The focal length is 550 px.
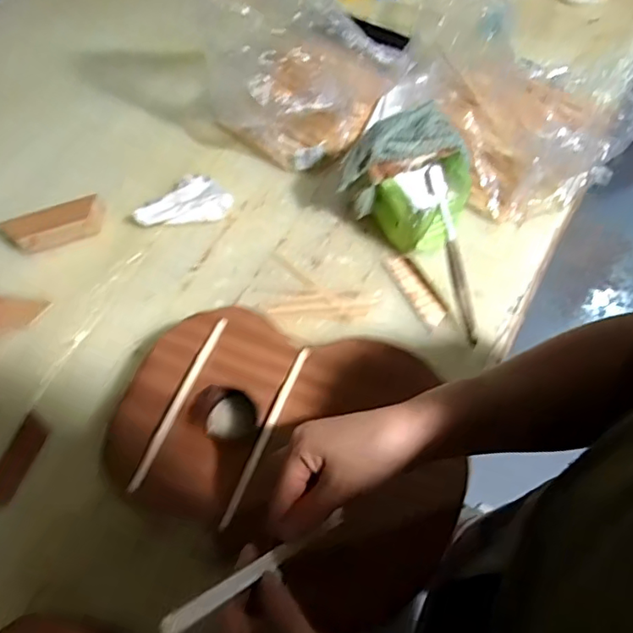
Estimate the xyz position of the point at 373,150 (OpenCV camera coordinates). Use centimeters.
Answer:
(5.7, -16.3, 57.0)

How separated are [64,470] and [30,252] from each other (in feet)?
0.868

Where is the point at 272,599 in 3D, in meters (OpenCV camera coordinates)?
(-0.028, 0.184, 0.340)

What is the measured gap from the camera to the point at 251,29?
555 mm

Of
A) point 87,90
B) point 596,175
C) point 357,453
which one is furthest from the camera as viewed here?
point 87,90

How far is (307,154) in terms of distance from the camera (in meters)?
0.681

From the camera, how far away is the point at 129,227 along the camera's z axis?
2.129ft

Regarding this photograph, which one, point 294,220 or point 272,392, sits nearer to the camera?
point 272,392

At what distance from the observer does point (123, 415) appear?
0.489 meters

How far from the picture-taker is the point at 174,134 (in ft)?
2.421

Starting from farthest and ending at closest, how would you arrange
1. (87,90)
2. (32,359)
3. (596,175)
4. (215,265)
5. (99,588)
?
(87,90) → (596,175) → (215,265) → (32,359) → (99,588)

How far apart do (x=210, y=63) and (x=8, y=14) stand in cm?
39.1

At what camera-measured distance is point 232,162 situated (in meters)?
0.710

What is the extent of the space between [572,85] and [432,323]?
0.379 metres

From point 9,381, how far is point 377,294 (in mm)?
390

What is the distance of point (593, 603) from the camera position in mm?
239

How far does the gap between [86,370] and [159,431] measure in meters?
0.135

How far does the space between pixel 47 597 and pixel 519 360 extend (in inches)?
17.00

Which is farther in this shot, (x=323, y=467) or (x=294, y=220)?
(x=294, y=220)

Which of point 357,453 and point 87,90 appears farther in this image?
point 87,90

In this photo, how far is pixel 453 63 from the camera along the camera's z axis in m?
0.746

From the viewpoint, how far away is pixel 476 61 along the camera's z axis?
74.3 cm

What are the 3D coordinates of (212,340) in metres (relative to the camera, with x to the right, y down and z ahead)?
(-0.099, 0.026, 0.523)
